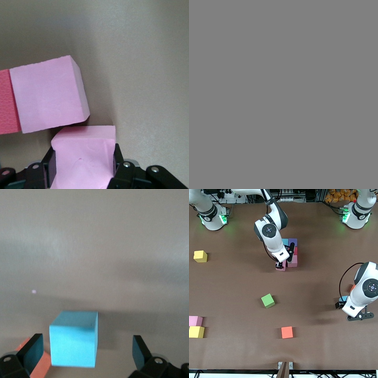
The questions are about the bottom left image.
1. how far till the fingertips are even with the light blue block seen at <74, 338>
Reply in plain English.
Approximately 3.9 cm.
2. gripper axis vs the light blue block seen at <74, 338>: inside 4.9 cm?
Yes
